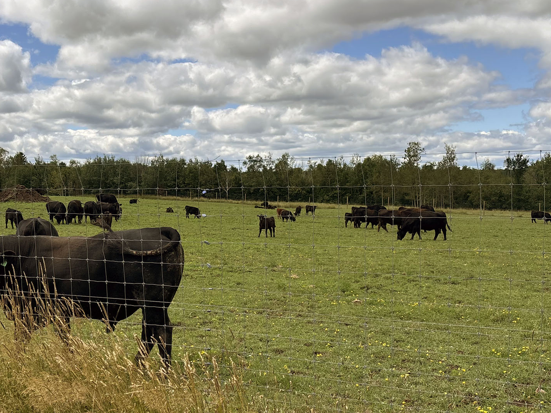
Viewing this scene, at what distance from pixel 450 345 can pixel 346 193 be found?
4.03 metres

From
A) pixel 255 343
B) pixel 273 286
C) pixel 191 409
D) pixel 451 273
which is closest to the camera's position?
pixel 191 409

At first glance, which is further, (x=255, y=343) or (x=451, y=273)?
(x=451, y=273)

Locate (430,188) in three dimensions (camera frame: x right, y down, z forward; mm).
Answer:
(1602, -174, 5554)

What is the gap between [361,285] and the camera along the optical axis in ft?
47.0

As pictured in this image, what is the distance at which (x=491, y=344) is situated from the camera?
9.08m

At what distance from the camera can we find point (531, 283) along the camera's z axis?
15.3 m

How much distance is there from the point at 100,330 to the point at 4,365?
4.01 ft

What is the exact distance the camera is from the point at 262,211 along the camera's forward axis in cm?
3819

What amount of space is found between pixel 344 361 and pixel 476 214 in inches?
111

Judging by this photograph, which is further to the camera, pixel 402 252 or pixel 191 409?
pixel 402 252

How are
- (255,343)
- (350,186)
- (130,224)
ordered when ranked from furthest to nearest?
(130,224) > (255,343) > (350,186)

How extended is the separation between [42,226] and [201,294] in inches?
197

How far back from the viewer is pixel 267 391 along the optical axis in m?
5.53

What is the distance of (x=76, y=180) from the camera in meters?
6.47

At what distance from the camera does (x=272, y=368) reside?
22.6ft

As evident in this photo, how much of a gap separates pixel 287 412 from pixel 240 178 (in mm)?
3026

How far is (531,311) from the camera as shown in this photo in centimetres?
1090

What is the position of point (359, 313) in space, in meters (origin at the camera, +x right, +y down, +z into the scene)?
(1.82, 2.37, 11.26)

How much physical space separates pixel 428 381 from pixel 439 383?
0.47ft

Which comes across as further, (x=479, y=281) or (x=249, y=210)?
(x=249, y=210)

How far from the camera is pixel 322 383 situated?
21.4 ft

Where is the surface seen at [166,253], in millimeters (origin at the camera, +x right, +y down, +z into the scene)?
(-1518, 664, 6867)
